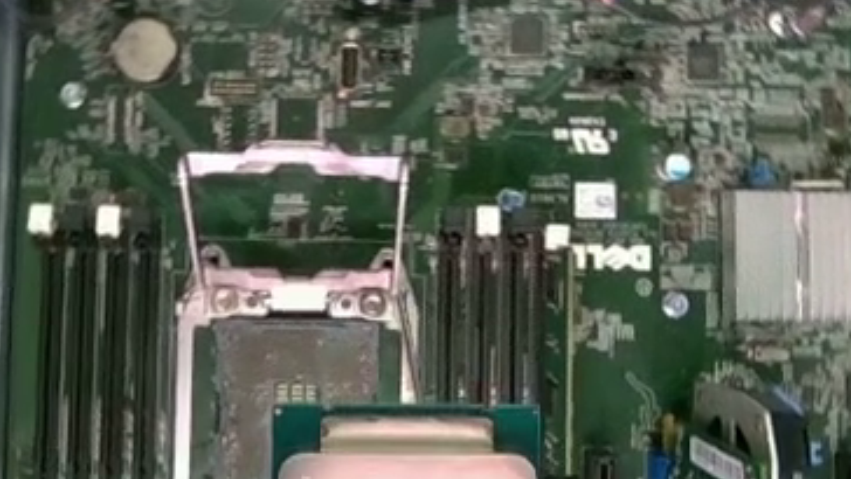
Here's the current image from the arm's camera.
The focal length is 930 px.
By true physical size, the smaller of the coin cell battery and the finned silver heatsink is the coin cell battery.
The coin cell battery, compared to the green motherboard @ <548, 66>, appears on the left side in the image.
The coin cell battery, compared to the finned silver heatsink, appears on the left side in the image.
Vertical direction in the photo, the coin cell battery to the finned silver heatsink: down.
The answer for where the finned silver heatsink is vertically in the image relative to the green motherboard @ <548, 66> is down.
